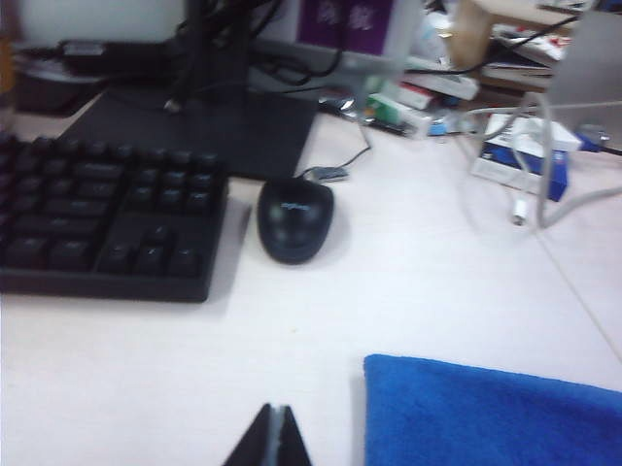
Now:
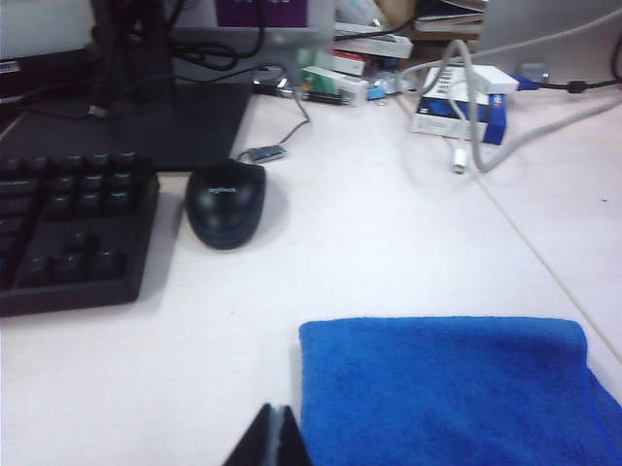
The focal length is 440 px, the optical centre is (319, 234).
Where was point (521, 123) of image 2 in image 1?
[579, 183]
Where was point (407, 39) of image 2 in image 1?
[472, 82]
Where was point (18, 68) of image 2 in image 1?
[101, 52]
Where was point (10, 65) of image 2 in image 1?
[94, 48]
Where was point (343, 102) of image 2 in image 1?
[404, 134]
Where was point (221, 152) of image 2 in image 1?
[286, 166]
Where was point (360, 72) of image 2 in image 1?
[422, 106]
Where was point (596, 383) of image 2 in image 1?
out of view
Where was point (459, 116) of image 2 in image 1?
[521, 167]
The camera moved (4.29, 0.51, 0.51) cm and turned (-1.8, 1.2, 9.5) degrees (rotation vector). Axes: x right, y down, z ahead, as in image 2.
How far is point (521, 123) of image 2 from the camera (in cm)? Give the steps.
In image 1: (579, 183)
Lens distortion: small
Corrected for the turn = (579, 183) rotated by (1.8, -1.2, -9.5) degrees = (555, 128)
Shift in x = 555 - 521 = 34 px
Pixels from centre = 555 - 319 = 236 px
Depth = (focal length * move right - pixels from centre * move ahead) / shift = (440 * 4.29 - 236 * 0.51) / 34 = (1887.6 - 120.36) / 34 = 1767.24 / 34 = 52.0 cm
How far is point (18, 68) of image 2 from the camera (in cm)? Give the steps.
In image 1: (101, 52)
Lens distortion: small
Corrected for the turn = (101, 52) rotated by (1.8, -1.2, -9.5) degrees = (58, 74)
Shift in x = 58 - 18 = 40 px
Pixels from centre = 58 - 319 = -261 px
Depth = (focal length * move right - pixels from centre * move ahead) / shift = (440 * 4.29 - (-261) * 0.51) / 40 = (1887.6 - (-133.11)) / 40 = 2020.71 / 40 = 50.5 cm
